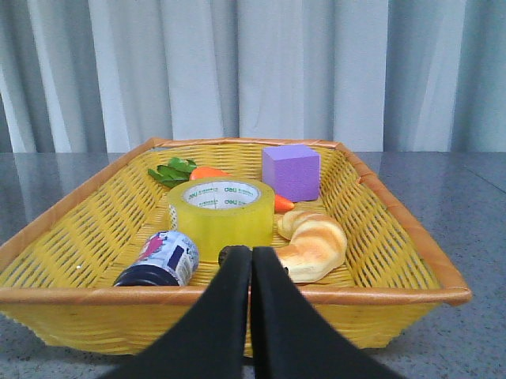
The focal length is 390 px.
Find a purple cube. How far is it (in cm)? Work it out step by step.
Position in the image: (292, 170)
Opposite edges: (262, 172), (320, 172)
Apparent size = 320 − 262 = 58 px
True size ≈ 7.4 cm
Depth = focal length × true size ÷ apparent size = 390 × 7.4 ÷ 58 = 49.8 cm
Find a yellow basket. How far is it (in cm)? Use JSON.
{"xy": [72, 238], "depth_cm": 31.3}
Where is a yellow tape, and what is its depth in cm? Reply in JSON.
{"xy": [222, 212], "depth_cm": 35.6}
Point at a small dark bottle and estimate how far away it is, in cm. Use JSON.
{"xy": [160, 261], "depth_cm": 26.7}
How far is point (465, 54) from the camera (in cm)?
69.2
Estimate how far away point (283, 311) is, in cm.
7.8
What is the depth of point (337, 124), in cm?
73.9
